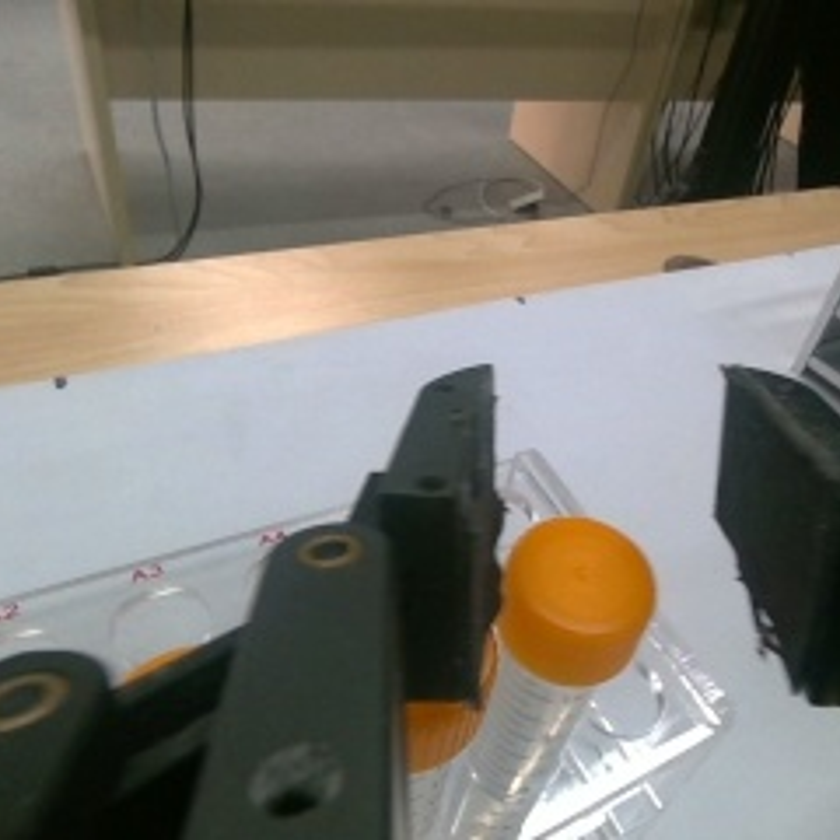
The orange cap at [575, 593] — how wide is it in reality?
a. 0.2 cm
b. 0.4 cm
c. 1.9 cm
d. 0.9 cm
c
Compute the depth of the orange cap at [575, 593] in camera coordinates.
a. 9.9 cm
b. 6.9 cm
a
